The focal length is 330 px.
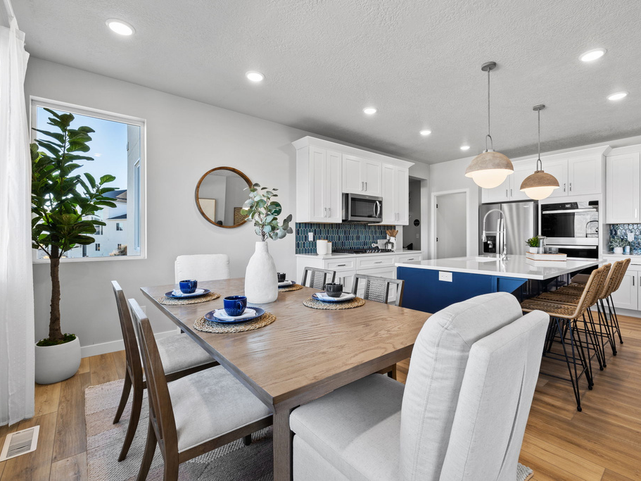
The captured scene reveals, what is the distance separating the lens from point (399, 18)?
218 cm

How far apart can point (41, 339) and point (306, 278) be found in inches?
89.8

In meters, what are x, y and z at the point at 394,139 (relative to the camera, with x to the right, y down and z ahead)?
(1.14, -1.54, 4.92)

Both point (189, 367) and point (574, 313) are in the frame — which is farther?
point (574, 313)

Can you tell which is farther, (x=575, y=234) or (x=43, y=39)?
(x=575, y=234)

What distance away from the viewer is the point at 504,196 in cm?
539

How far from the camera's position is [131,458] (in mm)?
1660

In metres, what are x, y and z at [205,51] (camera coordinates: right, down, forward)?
(-0.91, -1.50, 2.65)

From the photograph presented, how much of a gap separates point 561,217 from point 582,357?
10.8ft

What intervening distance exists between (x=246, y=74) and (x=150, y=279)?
2.18m

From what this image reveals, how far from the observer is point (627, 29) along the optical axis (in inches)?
85.8

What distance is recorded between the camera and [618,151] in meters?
4.41

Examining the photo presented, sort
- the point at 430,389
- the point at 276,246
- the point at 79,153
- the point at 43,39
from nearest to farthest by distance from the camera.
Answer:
the point at 430,389 < the point at 43,39 < the point at 79,153 < the point at 276,246

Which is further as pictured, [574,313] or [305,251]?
[305,251]

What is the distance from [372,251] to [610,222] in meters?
3.43

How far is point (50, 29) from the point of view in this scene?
7.98 ft

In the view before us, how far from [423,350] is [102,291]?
10.6 feet

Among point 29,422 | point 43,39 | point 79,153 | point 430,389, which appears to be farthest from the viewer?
point 79,153

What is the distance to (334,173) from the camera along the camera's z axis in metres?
4.50

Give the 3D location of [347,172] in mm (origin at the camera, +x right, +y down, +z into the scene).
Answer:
(397, -971, 4670)

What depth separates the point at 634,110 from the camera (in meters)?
3.55

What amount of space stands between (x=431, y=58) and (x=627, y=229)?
429 cm

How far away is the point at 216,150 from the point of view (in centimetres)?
376
